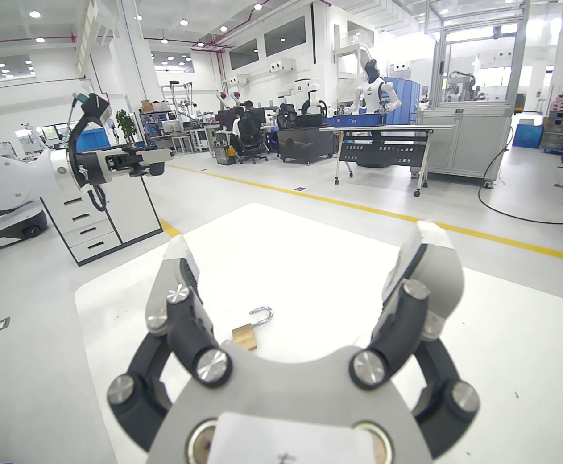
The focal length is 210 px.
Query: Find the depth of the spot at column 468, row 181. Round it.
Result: Approximately 247 centimeters.
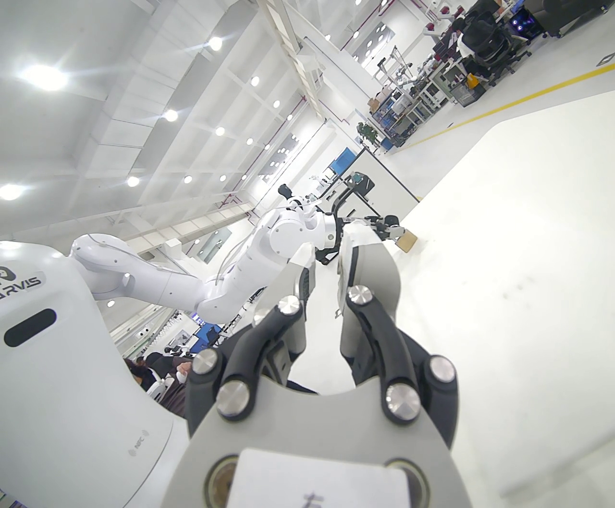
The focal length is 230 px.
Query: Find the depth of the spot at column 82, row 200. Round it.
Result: Approximately 328 centimeters.
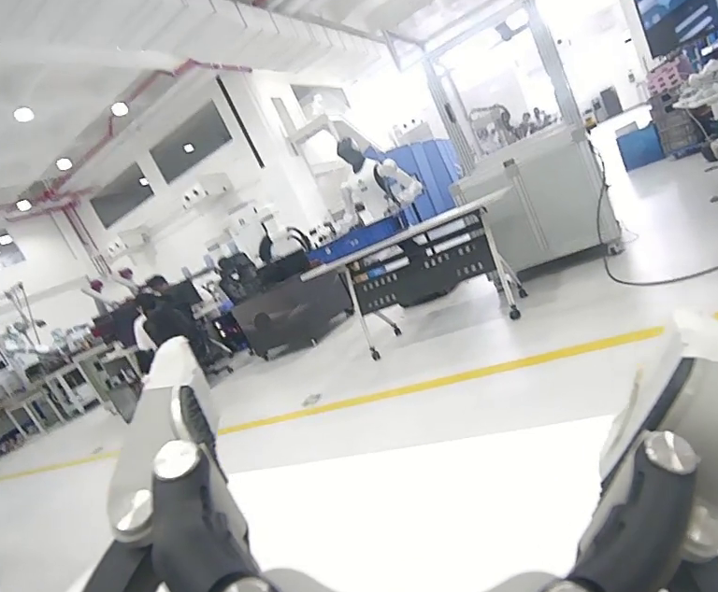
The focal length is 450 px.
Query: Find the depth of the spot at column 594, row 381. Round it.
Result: Approximately 166 centimeters.
